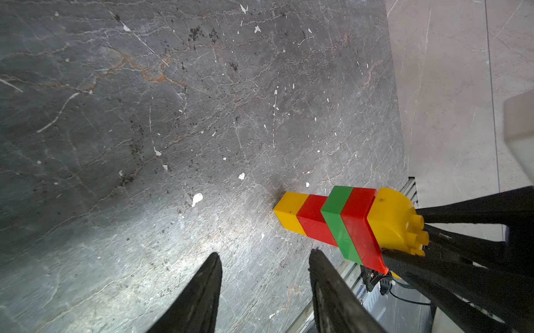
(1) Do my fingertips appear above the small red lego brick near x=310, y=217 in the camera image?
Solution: no
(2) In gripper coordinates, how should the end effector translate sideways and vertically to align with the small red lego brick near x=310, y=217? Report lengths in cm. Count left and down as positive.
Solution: -4.4, 4.6
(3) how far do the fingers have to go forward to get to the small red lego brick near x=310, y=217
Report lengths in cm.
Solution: 8.0
